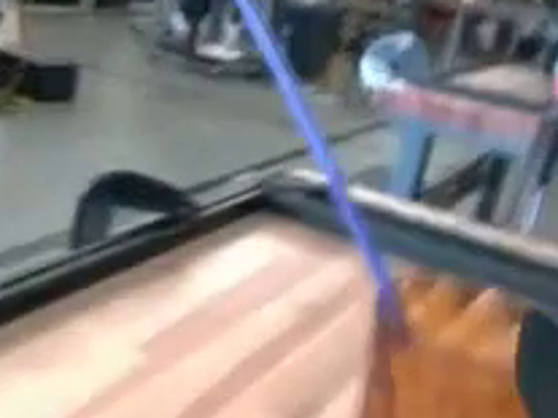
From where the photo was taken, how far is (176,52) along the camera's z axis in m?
6.126

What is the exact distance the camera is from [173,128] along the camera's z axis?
4884 millimetres

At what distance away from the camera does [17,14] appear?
522.3 cm

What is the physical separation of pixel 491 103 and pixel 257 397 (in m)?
1.497

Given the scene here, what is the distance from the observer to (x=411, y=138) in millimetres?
1946

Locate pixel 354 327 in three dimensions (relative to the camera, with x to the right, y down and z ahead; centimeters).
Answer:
(5.1, 8.6, 65.0)

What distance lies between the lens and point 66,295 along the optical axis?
23.13 inches

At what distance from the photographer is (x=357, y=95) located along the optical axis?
17.719 ft

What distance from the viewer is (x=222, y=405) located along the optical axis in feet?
1.651

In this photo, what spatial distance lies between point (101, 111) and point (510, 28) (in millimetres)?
2298

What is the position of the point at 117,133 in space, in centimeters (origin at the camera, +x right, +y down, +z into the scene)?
(-85.7, -39.6, 451.4)

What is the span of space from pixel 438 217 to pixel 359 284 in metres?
0.228

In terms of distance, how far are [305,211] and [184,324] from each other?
287 millimetres

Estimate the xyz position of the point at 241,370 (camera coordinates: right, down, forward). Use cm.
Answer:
(-2.5, 10.0, 54.7)

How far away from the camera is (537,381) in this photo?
0.364 feet

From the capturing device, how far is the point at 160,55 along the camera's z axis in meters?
6.143
